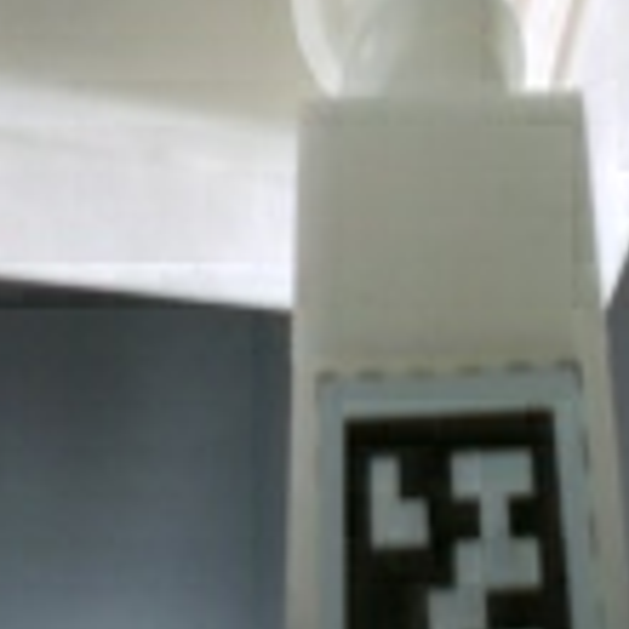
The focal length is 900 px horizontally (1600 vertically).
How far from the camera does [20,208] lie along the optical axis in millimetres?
154

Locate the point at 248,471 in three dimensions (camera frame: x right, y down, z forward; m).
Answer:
(-0.017, 0.023, 0.242)

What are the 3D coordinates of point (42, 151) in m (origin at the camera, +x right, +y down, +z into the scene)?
(-0.043, -0.015, 0.148)

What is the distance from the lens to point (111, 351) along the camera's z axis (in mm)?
218

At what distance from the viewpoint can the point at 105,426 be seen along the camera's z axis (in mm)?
232

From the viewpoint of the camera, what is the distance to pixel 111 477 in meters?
0.24

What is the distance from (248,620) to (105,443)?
0.07 meters

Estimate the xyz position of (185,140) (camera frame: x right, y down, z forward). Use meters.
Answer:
(-0.020, -0.016, 0.145)

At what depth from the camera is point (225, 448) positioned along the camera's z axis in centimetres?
23.7

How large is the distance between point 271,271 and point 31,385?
89 millimetres

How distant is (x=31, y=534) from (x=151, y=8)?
132mm

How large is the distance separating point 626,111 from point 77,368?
0.444 feet

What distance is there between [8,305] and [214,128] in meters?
0.09

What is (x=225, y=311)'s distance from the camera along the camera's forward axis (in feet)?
0.69

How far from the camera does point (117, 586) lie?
0.27 meters

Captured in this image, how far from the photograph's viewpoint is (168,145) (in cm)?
14.6

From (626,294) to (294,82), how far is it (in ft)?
0.33

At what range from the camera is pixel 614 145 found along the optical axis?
144mm
